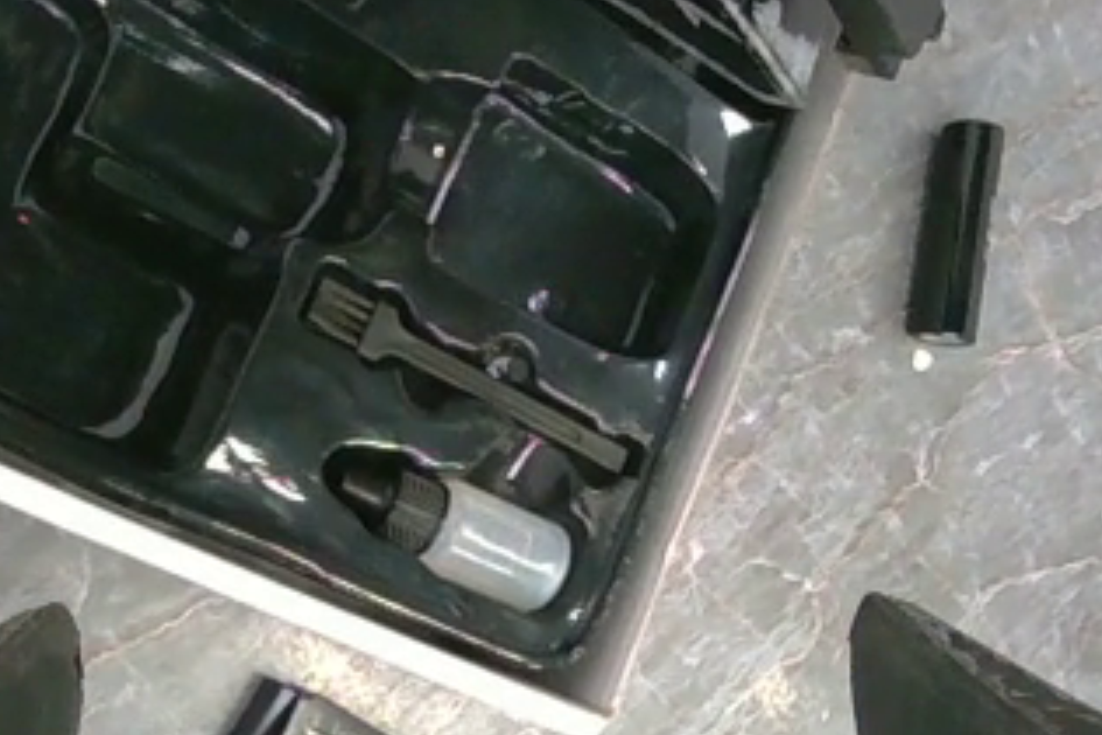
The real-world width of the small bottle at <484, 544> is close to 2.0 centimetres.
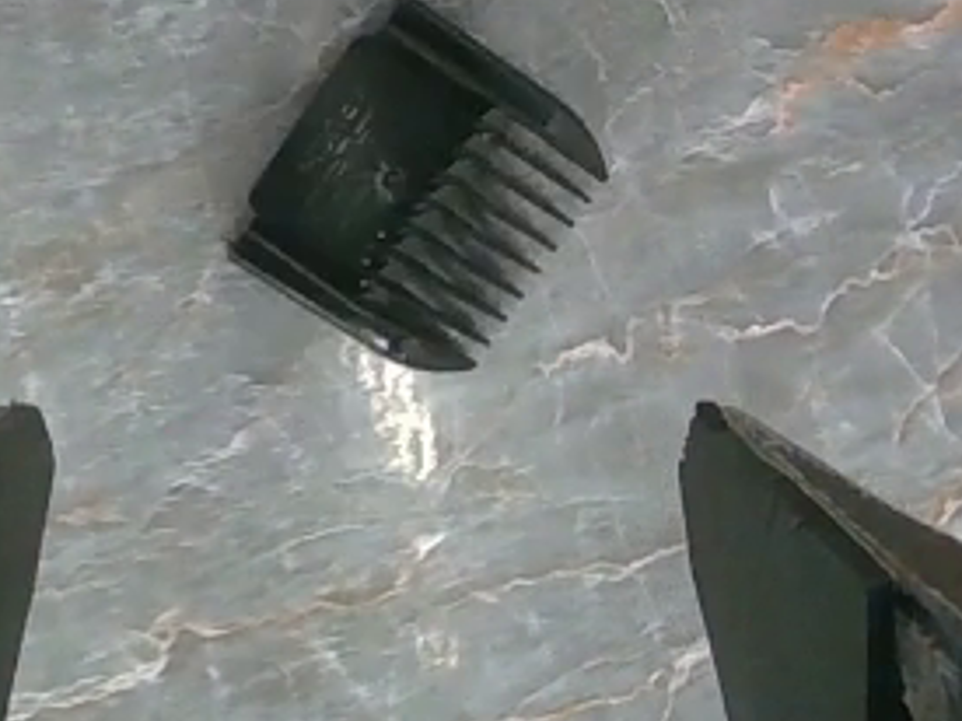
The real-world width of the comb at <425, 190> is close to 4.7 centimetres.
